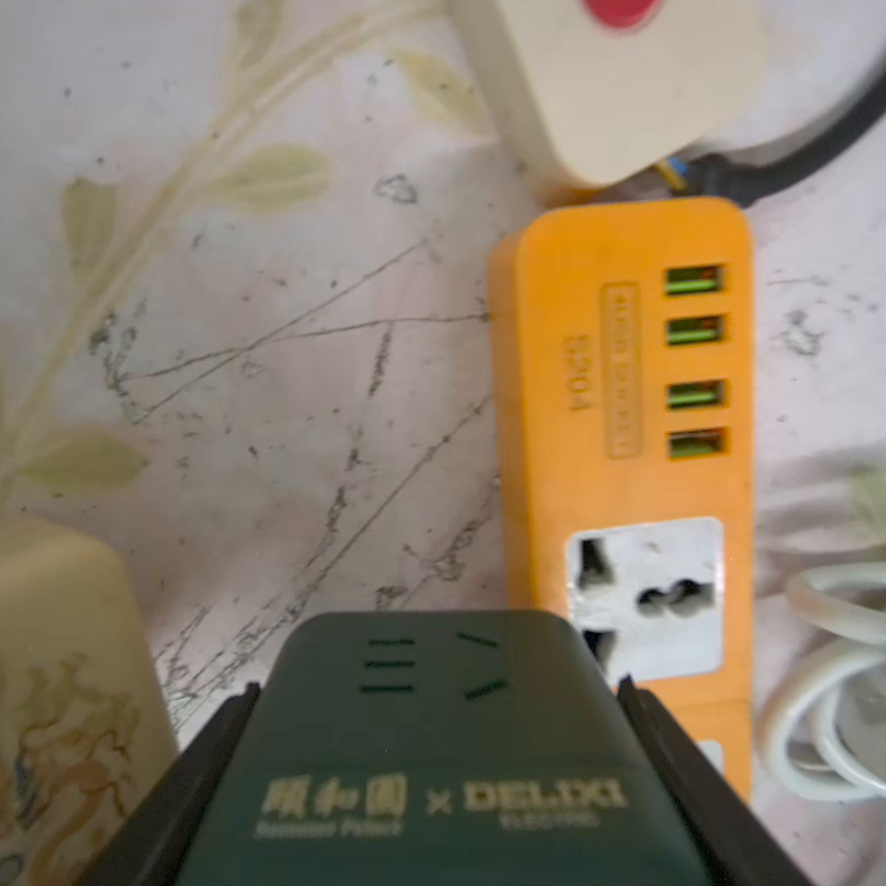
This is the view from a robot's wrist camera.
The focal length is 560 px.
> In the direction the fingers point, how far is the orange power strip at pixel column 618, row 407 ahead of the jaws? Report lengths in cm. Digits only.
4.0
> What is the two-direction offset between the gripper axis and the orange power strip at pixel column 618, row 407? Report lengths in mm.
37 to the right; 36 up
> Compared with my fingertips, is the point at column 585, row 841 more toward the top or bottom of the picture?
bottom
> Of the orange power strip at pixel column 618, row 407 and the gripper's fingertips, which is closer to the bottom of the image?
the gripper's fingertips
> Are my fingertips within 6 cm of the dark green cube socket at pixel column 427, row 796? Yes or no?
yes
